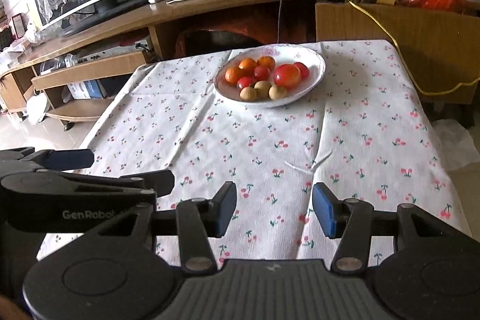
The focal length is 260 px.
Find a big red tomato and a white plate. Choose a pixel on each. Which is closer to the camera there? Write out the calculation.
Big red tomato: pixel (287, 75), depth ≈ 37.8 cm
White plate: pixel (285, 53), depth ≈ 46.4 cm
Compare the depths: 37.8 < 46.4
Answer: big red tomato
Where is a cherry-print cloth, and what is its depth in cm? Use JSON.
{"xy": [359, 134], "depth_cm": 32.0}
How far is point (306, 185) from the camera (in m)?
0.28
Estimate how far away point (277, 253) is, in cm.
22.6
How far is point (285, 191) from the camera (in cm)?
27.8
